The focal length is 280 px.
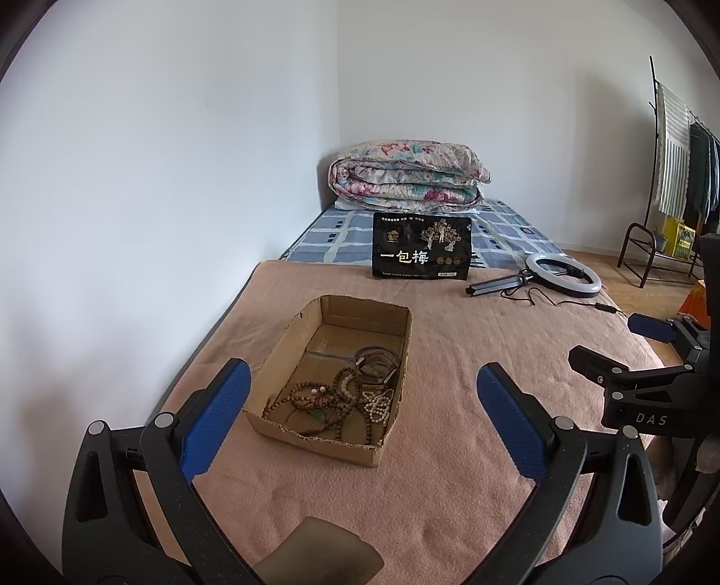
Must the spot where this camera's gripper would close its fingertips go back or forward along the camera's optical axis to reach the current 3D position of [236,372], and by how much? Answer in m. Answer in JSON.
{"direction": "back", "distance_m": 0.032}

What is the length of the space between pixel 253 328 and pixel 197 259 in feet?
0.561

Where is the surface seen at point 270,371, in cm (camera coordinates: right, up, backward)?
(-12.3, -11.9, -34.8)

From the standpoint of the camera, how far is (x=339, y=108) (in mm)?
1437

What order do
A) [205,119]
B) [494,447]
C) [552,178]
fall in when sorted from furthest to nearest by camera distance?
[552,178], [205,119], [494,447]

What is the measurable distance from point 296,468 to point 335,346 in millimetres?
216

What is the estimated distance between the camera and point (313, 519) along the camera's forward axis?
0.210 metres

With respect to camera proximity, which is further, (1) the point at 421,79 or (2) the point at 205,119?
(1) the point at 421,79

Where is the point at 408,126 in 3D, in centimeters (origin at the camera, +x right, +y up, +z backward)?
(28.3, 93.9, -145.2)

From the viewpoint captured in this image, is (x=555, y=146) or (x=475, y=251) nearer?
(x=475, y=251)

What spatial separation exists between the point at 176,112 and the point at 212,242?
26.9cm

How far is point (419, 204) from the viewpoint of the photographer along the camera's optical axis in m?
1.226

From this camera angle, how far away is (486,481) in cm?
23.6

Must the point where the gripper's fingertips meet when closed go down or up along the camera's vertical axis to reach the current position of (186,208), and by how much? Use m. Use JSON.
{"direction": "up", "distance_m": 0.169}

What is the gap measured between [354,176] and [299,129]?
1.232 feet

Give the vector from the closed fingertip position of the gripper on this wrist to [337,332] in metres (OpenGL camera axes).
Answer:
(-0.041, -0.051, -0.350)

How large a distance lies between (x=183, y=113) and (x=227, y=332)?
0.417 m

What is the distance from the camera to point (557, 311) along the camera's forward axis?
1.689 feet

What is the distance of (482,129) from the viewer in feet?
4.565

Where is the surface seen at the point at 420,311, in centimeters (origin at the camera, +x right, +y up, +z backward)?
(12.0, -5.5, -54.6)

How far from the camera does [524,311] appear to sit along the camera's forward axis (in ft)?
1.723

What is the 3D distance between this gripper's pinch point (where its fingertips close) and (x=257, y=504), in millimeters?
261

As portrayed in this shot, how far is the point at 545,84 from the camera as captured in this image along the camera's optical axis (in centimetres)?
113.5

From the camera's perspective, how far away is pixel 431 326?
19.83 inches

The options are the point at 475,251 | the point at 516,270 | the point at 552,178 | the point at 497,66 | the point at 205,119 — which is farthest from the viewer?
the point at 552,178

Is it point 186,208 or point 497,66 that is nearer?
point 186,208

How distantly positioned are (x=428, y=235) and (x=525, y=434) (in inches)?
23.07
